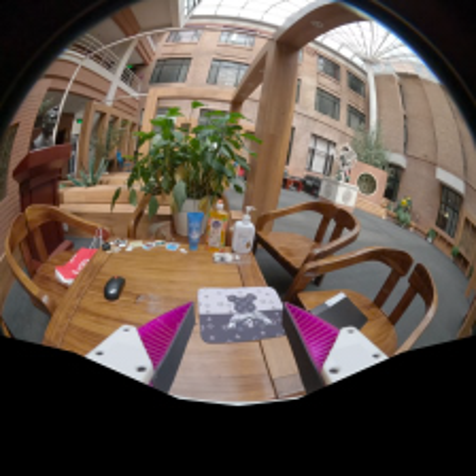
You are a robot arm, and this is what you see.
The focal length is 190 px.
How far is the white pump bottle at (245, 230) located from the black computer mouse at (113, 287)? 54.1 centimeters
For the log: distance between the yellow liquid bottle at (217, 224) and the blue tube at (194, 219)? 9.6 centimeters
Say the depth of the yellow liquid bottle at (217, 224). 73.1 centimeters
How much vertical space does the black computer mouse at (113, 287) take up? 2.8 centimeters
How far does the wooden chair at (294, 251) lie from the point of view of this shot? 127.4 centimeters
